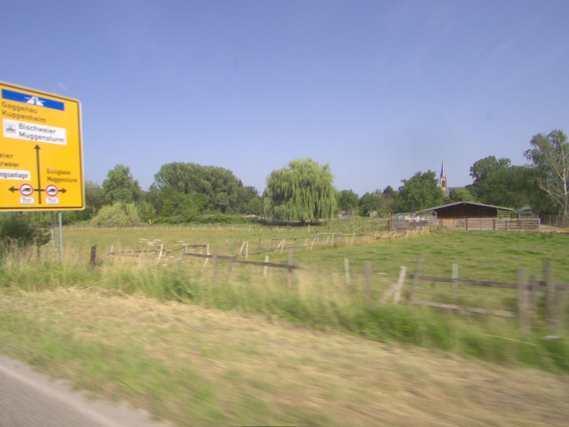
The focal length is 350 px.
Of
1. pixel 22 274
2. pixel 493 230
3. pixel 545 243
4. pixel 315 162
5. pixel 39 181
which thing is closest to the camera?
pixel 22 274

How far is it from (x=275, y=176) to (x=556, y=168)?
150 feet

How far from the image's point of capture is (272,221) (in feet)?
258

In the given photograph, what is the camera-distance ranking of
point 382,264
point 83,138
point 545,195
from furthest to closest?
1. point 545,195
2. point 382,264
3. point 83,138

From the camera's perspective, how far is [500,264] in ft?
70.3

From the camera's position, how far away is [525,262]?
22466 millimetres

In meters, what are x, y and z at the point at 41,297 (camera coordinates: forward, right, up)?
(7.07, -5.11, -1.70)

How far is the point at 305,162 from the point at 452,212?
91.0ft

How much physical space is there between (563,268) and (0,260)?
26443 millimetres

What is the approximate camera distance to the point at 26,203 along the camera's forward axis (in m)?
9.65

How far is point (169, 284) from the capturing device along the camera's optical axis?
7995 mm

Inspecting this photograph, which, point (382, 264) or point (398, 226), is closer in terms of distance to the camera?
point (382, 264)

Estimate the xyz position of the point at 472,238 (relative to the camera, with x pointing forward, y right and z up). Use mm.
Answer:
(40588, 21269, -2769)

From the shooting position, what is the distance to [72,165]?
35.2 ft

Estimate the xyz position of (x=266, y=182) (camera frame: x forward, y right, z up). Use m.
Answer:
(71.73, -3.76, 6.16)

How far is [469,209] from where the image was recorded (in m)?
52.7

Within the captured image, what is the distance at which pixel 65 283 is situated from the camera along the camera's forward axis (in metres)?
8.36

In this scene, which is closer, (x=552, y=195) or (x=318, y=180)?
(x=552, y=195)

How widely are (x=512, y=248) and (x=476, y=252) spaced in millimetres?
2907

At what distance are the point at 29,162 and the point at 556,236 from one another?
48.0 meters

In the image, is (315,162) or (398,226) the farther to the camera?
(315,162)

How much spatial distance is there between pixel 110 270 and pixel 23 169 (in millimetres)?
4095

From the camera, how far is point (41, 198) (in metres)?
10.0
